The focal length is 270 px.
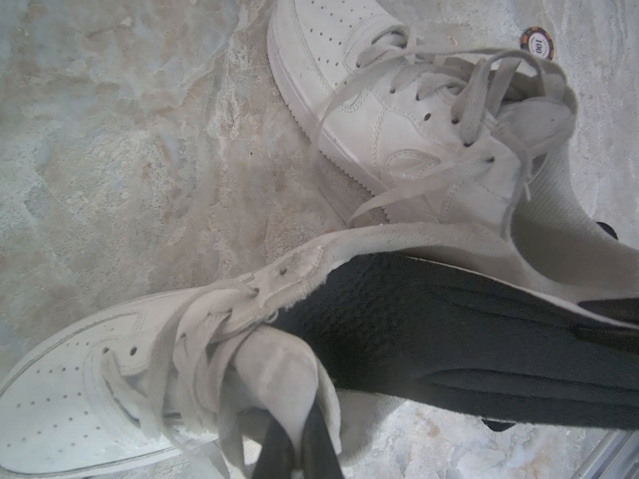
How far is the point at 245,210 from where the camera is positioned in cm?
20.2

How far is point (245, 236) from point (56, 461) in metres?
0.165

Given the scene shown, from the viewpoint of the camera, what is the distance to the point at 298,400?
7.5cm

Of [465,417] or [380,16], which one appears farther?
[465,417]

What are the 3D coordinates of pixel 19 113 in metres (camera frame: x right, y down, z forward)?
(-0.197, -0.078, 0.163)

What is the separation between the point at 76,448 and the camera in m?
0.131

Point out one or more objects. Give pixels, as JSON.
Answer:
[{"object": "black insole", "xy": [463, 331]}]

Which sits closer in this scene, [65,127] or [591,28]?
[65,127]

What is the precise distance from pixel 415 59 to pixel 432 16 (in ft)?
0.474

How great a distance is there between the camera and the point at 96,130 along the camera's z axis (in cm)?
17.6

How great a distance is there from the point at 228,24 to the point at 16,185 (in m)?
0.182

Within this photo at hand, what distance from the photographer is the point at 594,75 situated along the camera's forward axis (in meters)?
0.334

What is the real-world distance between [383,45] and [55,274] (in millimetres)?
256

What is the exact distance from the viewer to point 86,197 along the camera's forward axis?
0.559ft

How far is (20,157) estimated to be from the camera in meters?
0.161

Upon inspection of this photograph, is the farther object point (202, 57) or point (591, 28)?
point (591, 28)

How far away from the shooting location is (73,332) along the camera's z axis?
141 mm

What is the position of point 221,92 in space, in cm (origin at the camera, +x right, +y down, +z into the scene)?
(-7.6, -10.5, 20.4)
